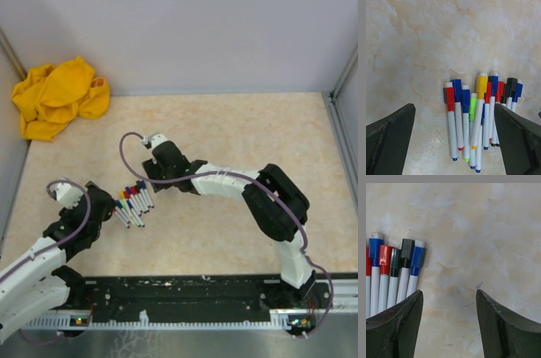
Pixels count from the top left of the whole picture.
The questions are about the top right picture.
Question: Checking: how far is point (534, 75) from my camera right now?
Answer: Depth: 30.3 cm.

Question: Is the pen caps at pixel (481, 86) at less than 10 cm from the camera?
Answer: no

Question: Estimate how far from the lens the tabletop at pixel (369, 54) is.
Answer: The camera is 18.9 cm from the tabletop at pixel (369, 54).

